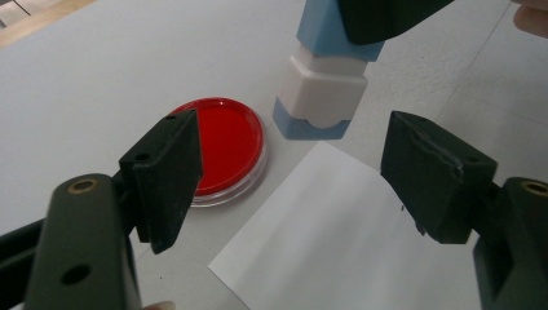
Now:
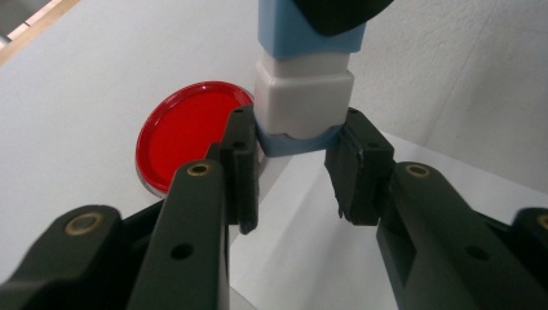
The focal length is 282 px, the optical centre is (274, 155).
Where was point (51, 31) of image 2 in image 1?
[59, 24]
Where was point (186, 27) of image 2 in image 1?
[202, 45]
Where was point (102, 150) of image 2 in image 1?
[108, 147]
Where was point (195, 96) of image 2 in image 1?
[211, 109]
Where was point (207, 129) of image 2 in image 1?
[220, 142]
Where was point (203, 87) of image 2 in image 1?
[220, 102]
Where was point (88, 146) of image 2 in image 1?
[92, 141]
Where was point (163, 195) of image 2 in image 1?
hidden
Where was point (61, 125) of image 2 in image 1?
[64, 117]
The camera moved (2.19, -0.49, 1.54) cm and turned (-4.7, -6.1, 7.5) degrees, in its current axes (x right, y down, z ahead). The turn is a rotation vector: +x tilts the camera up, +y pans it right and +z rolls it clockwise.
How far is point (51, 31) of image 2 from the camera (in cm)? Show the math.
Same point in image 1: (59, 24)
Lens distortion: small
With the camera's turn undone = (59, 24) rotated by (4.7, 6.1, -7.5) degrees = (81, 33)
Disparity in x = 81 - 51 = 30 px
Pixels from centre = 81 - 274 = -193 px
Depth = (focal length * move right - pixels from centre * move ahead) / disparity = (282 * 2.19 - (-193) * 1.54) / 30 = (617.58 - (-297.22)) / 30 = 914.8 / 30 = 30.5 cm
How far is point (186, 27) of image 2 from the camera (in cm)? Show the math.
Same point in image 1: (202, 45)
Lens distortion: small
With the camera's turn undone = (202, 45) rotated by (4.7, 6.1, -7.5) degrees = (216, 29)
Disparity in x = 216 - 186 = 30 px
Pixels from centre = 216 - 274 = -58 px
Depth = (focal length * move right - pixels from centre * move ahead) / disparity = (282 * 2.19 - (-58) * 1.54) / 30 = (617.58 - (-89.32)) / 30 = 706.9 / 30 = 23.6 cm
